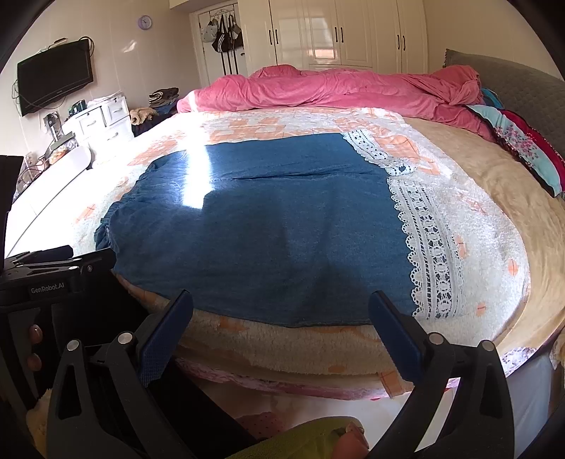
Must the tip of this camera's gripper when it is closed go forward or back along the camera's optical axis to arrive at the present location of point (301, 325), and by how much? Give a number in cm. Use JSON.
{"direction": "forward", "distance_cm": 4.2}

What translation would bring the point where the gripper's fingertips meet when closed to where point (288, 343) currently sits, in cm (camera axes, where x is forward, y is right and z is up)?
(4.7, 0.5, -6.2)

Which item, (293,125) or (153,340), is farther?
(293,125)

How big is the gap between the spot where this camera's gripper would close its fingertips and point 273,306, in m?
0.061

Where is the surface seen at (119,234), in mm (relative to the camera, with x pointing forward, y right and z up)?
(249, -233, -3)

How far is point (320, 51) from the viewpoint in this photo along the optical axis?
75.48 inches

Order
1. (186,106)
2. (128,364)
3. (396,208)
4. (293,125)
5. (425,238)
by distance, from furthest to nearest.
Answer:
(186,106)
(293,125)
(396,208)
(425,238)
(128,364)

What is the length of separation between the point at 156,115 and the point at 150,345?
224.9 centimetres

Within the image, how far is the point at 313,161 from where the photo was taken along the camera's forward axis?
0.339 meters

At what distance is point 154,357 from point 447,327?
0.228m

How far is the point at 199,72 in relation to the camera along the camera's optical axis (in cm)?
264.8

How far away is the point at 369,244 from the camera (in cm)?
20.4

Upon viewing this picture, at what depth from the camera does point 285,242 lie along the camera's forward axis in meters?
0.221

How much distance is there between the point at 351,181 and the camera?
0.279 meters

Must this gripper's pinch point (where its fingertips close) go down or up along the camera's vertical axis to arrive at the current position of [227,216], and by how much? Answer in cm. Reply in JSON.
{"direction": "up", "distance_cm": 5.5}

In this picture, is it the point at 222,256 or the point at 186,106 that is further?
the point at 186,106

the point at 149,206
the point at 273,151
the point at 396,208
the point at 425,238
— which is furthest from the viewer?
the point at 273,151

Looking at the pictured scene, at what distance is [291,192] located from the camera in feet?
0.915

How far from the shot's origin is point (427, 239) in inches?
7.74

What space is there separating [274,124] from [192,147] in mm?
242

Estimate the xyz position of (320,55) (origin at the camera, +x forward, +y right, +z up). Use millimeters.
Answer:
(1965, 487, 2162)

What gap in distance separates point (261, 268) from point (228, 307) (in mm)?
48

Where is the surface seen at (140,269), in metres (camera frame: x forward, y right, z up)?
(0.216, -0.167, -0.044)

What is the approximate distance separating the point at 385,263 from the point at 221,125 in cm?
65.7

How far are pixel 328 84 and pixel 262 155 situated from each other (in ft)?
2.128

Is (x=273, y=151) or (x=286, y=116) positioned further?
(x=286, y=116)

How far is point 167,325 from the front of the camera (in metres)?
0.076
